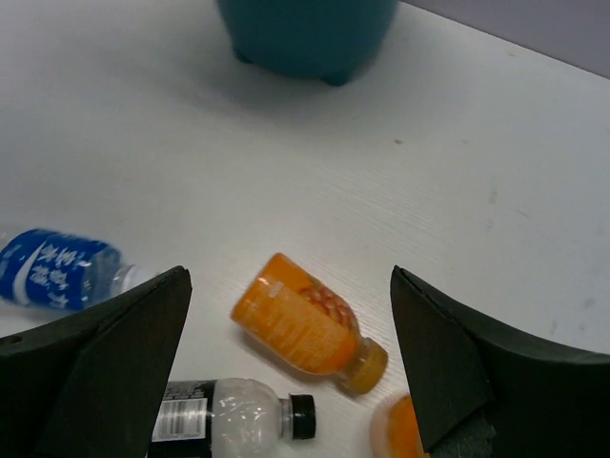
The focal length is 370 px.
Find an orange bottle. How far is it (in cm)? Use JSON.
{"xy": [287, 309], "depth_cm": 25.5}
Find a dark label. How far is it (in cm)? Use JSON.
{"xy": [183, 426], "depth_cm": 23.7}
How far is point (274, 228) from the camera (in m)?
0.356
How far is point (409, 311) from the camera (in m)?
0.123
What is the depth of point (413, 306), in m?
0.118
